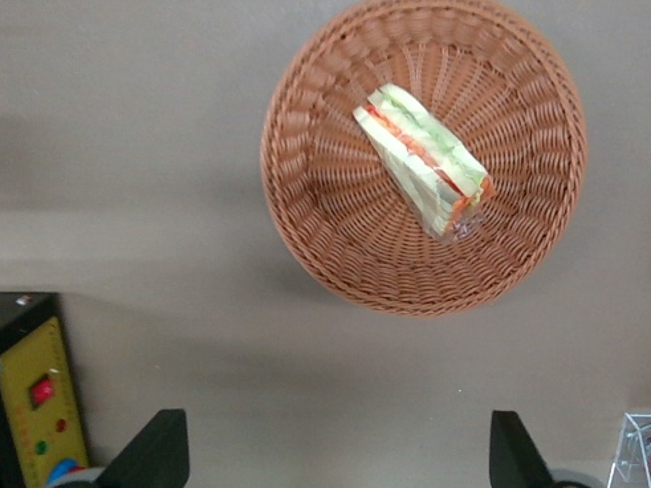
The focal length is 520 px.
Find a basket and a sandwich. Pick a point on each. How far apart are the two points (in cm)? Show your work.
Basket: at (338, 234), depth ≈ 52.6 cm
Sandwich: at (422, 178), depth ≈ 41.0 cm
Offset across the image ≈ 8.6 cm
Depth offset = 52.6 − 41.0 = 11.6 cm
Straight-line distance = √(offset across the image² + depth offset²) = √(8.6² + 11.6²) = 14.4 cm
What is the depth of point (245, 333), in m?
0.575
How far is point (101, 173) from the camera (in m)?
0.515
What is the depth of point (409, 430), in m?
0.619
